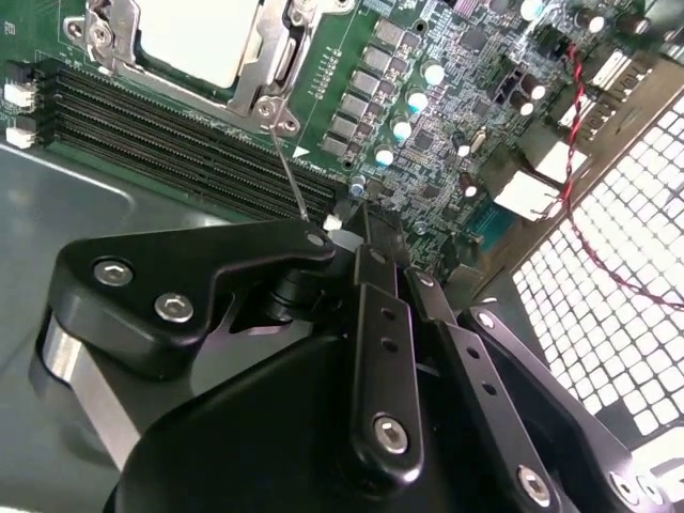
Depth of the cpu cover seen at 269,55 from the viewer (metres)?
Approximately 0.168 metres.
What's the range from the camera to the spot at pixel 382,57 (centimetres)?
Approximately 16.7 centimetres.
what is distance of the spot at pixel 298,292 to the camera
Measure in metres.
Approximately 0.108 metres.
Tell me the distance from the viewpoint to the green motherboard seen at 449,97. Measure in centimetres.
Approximately 18.3 centimetres.
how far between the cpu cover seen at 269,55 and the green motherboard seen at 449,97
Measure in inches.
Approximately 3.1 inches.
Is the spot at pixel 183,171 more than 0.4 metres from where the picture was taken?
No.
